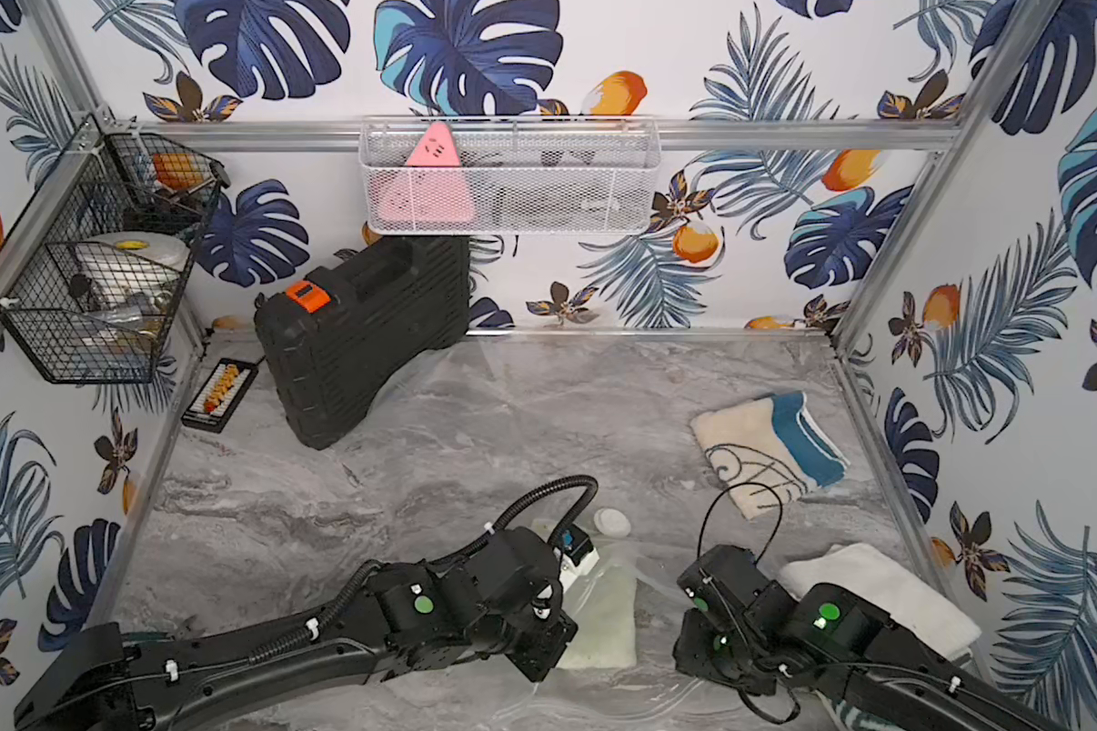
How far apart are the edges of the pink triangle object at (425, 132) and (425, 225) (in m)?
0.119
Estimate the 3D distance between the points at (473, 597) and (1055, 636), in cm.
72.3
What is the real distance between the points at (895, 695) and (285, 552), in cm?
75.5
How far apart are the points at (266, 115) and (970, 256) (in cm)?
96.8
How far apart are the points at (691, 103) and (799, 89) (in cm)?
14.1
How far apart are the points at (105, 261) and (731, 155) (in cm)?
85.4
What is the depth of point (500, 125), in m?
0.944
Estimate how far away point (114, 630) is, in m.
0.447
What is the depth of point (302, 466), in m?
1.061
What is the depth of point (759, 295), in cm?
122.2
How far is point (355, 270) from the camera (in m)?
0.933
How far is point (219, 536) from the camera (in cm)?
98.3
